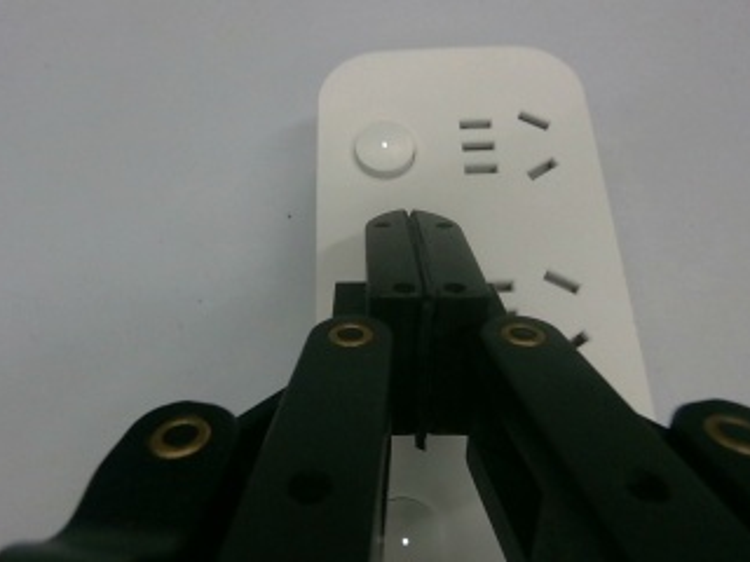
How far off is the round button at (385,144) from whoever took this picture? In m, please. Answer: around 0.126 metres
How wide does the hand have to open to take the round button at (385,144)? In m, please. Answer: around 0.014 metres
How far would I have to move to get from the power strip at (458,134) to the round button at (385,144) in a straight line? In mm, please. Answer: around 19 millimetres
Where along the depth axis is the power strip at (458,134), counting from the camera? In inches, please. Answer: around 5.0 inches
